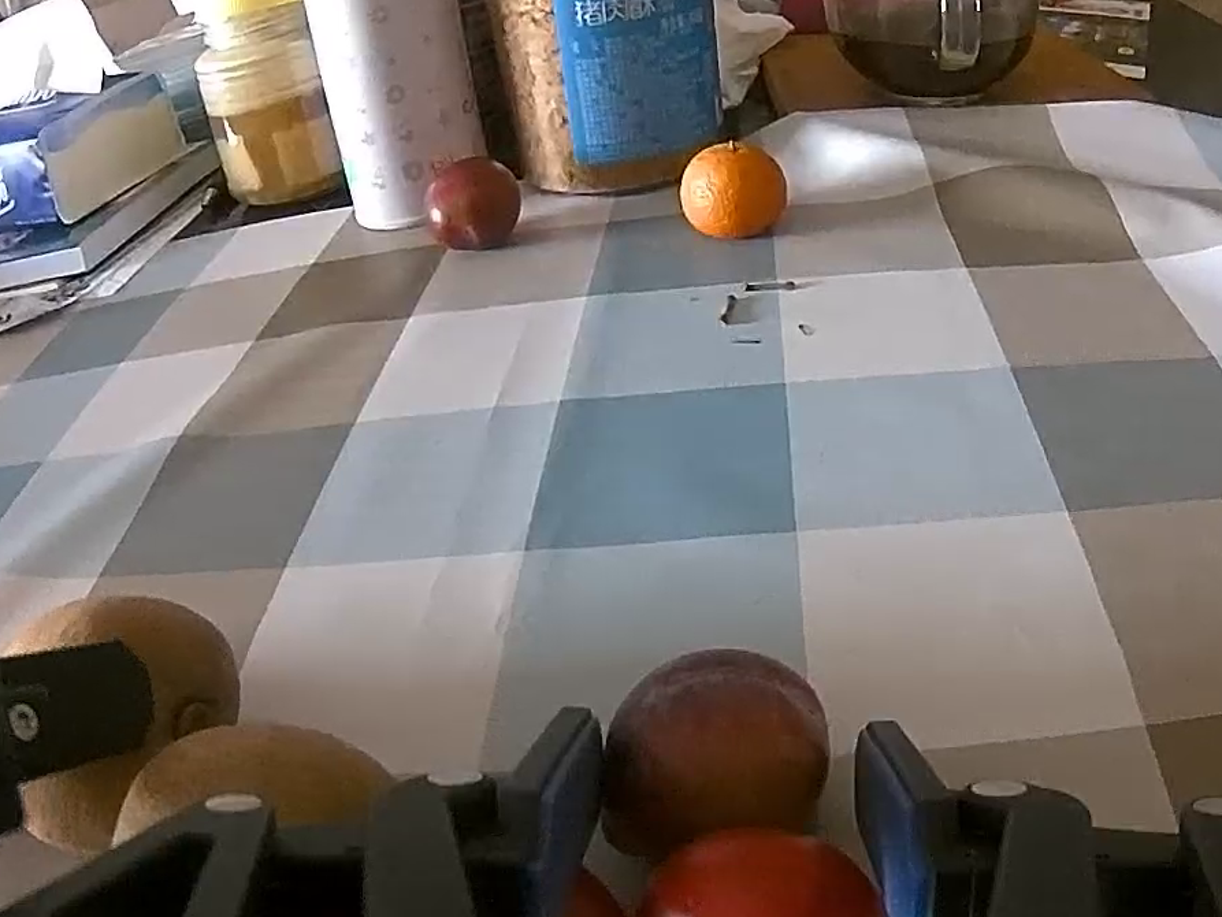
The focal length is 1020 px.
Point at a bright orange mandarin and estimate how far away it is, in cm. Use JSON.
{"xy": [734, 185], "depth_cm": 34.7}
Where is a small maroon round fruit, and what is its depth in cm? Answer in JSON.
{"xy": [476, 197], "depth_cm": 35.9}
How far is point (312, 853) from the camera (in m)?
0.083
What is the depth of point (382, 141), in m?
0.384
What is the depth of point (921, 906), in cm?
9.4
